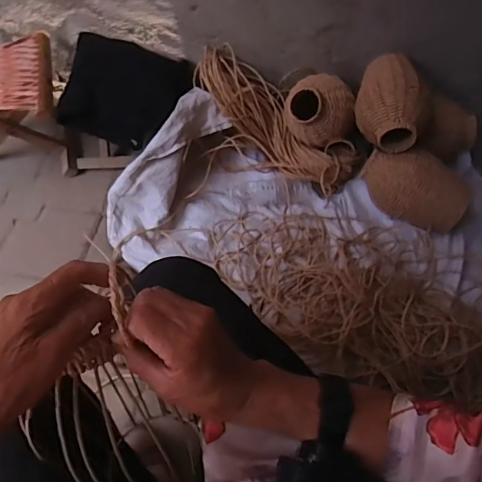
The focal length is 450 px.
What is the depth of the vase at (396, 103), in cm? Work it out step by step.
Opposite edges: (391, 53), (391, 153)
Physical size ≈ 24.8 cm
Apparent size = 153 - 53 = 100 px
Depth = focal length × physical size / apparent size = 450 × 24.8 / 100 = 111.6 cm
